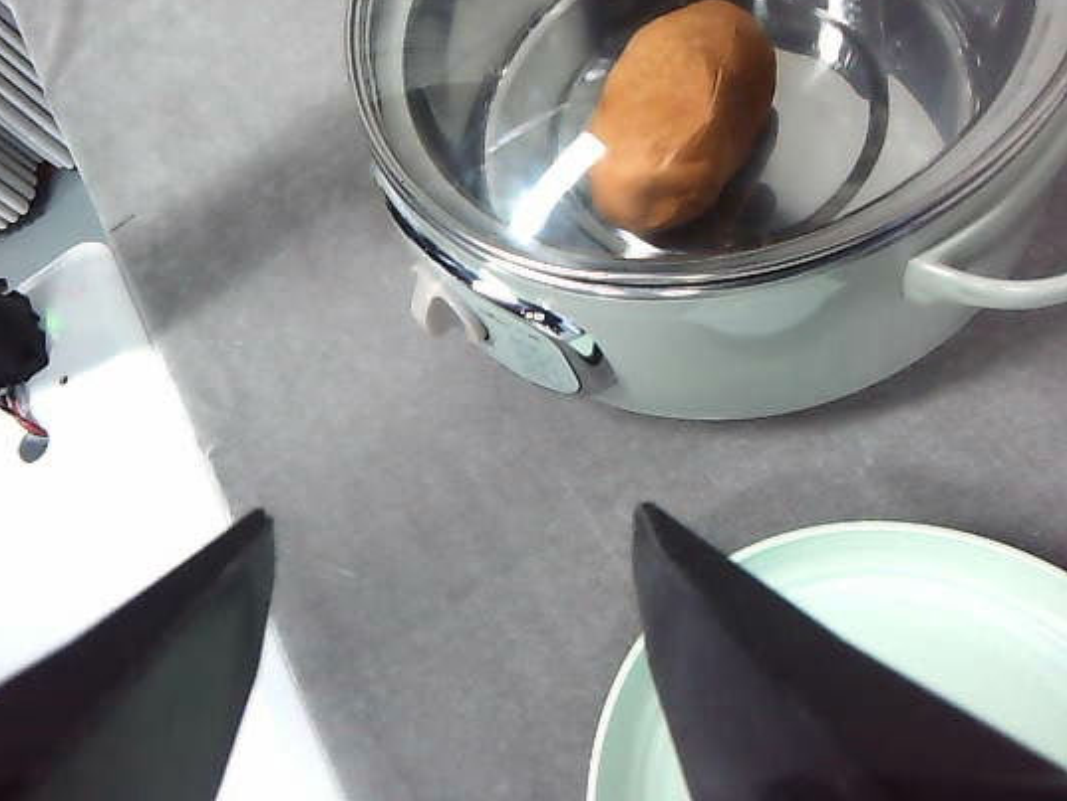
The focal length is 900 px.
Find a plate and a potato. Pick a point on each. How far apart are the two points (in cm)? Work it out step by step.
Plate: pixel (960, 611), depth ~ 30.8 cm
Potato: pixel (686, 100), depth ~ 31.5 cm
Difference in the image plane ~ 19.8 cm
Depth difference = 31.5 - 30.8 = 0.7 cm
Total distance = sqrt(difference in the image plane**2 + depth difference**2) = sqrt(19.8**2 + 0.7**2) = 19.8 cm
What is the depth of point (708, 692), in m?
0.095
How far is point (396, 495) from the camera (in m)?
0.405
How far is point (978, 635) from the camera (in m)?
0.305
